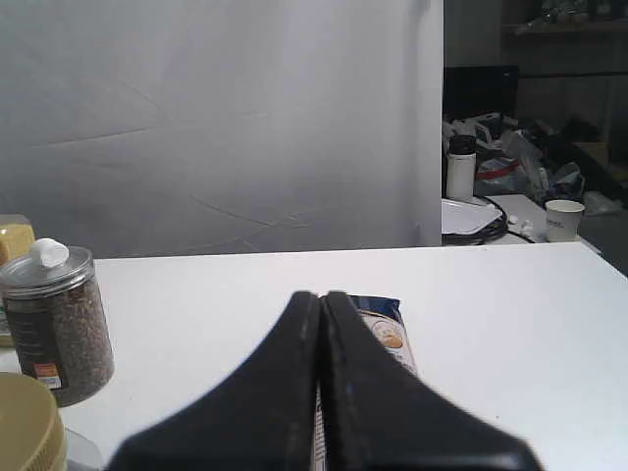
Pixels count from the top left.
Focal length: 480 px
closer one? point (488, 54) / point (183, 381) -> Point (183, 381).
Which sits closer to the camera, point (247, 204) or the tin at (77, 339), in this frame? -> The tin at (77, 339).
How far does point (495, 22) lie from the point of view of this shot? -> About 3.053 m.
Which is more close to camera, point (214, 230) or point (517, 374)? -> Point (517, 374).
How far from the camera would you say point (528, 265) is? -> About 0.648 m.
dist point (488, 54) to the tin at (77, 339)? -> About 3.211 m.
